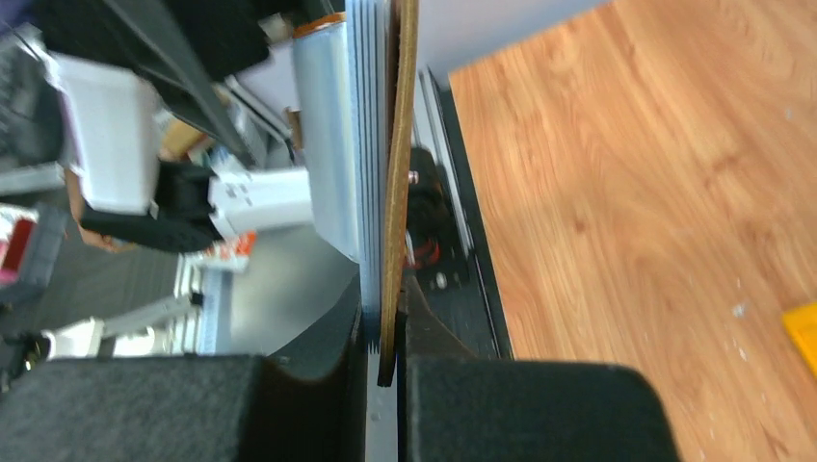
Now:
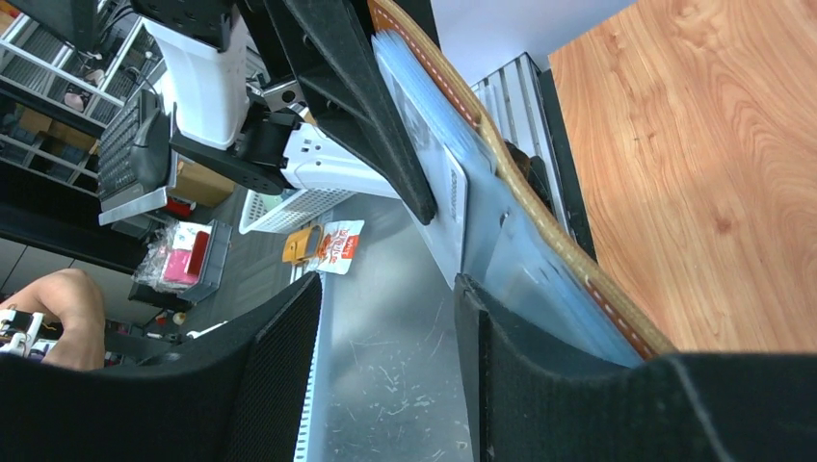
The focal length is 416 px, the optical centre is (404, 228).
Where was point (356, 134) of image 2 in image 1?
moved
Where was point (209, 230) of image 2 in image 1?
[34, 216]
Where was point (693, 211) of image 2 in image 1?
[560, 215]
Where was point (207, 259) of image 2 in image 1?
[32, 252]
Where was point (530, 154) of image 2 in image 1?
[433, 156]
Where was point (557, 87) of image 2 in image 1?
[456, 104]
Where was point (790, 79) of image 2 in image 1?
[621, 123]
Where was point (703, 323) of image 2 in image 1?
[566, 300]
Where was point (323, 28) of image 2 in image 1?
moved
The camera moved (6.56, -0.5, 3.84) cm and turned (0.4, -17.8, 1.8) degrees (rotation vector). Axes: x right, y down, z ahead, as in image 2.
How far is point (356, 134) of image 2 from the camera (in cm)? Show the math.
Same point in image 1: it moved, so can't triangulate
Depth by eye ≈ 17.0 cm
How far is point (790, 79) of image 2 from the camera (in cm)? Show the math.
Same point in image 1: (621, 123)
Lens distortion: small
Without the rotation = (621, 123) rotated by (-0.4, 17.8, -1.8) degrees = (819, 88)
Disparity in x = 819 - 790 = 29 px
Pixels from centre = 819 - 404 = 415 px
Depth = (focal length * move right - pixels from centre * move ahead) / disparity = (416 * 6.56 - 415 * 3.84) / 29 = (2728.96 - 1593.6) / 29 = 1135.36 / 29 = 39.2 cm
